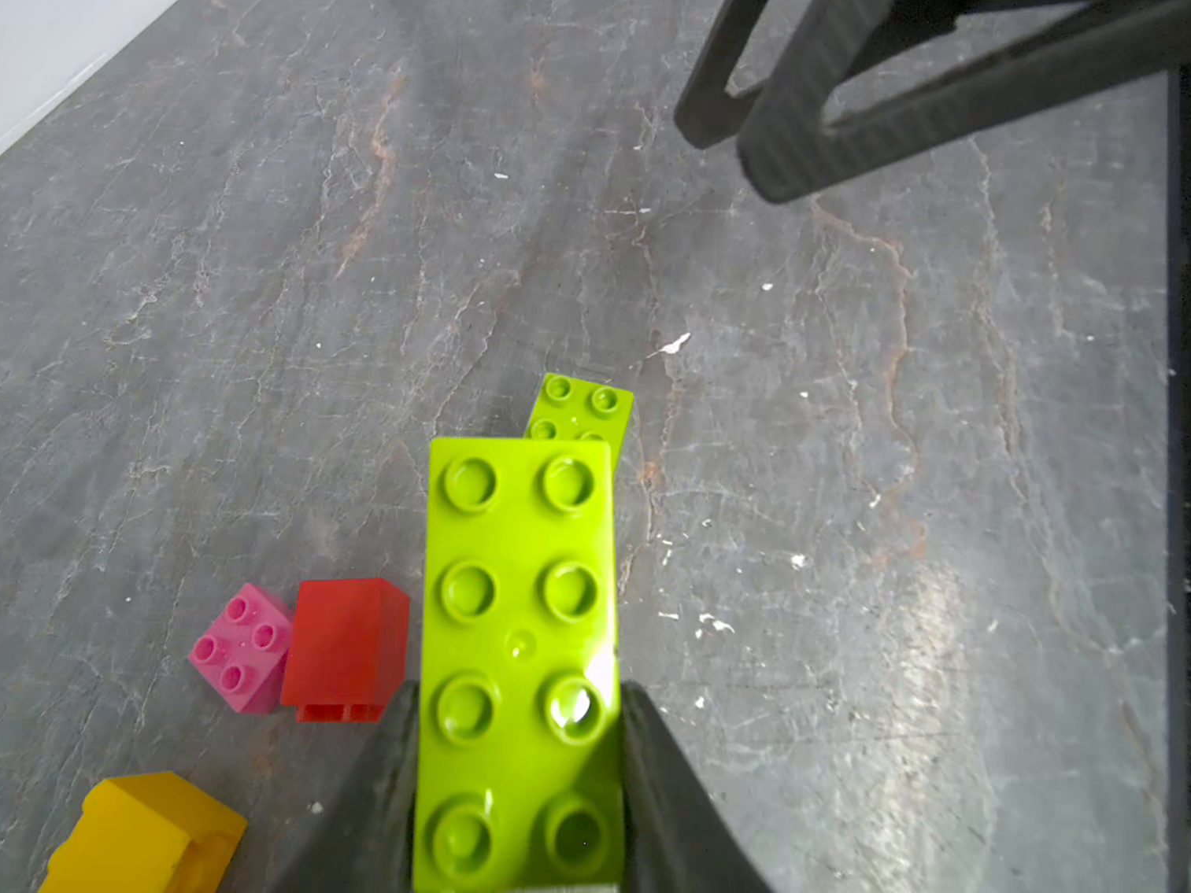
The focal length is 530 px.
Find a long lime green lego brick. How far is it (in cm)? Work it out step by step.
Location: (518, 780)
Edge pixels: (422, 666), (617, 666)
Span in pixels = 617 - 422 = 195 px
Real span ≈ 3.1 cm
Depth = focal length · real span / span in pixels = 530 · 3.1 / 195 = 8.4 cm
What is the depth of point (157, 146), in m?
0.379
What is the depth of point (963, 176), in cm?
27.5
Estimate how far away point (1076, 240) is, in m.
0.250
